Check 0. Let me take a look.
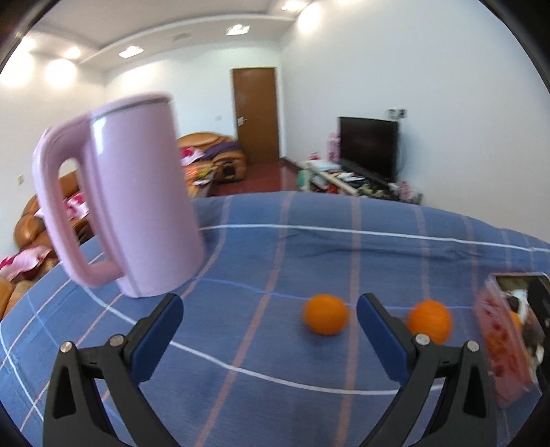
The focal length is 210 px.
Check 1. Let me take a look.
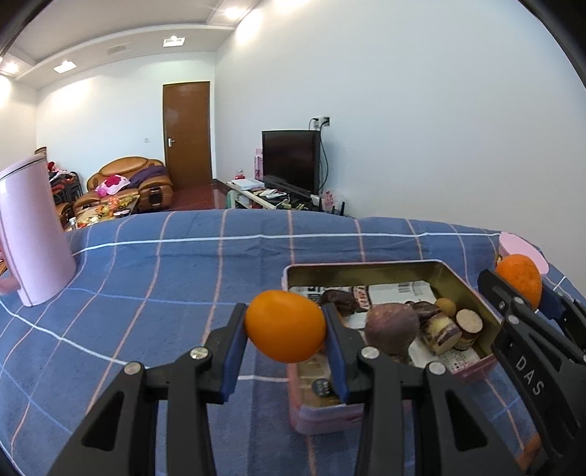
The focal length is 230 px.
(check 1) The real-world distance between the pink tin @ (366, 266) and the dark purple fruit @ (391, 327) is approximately 89 millimetres.
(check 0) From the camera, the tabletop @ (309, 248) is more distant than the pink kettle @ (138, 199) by 78 millimetres.
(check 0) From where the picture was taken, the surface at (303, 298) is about 206 millimetres away.
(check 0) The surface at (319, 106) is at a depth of 2321 millimetres.
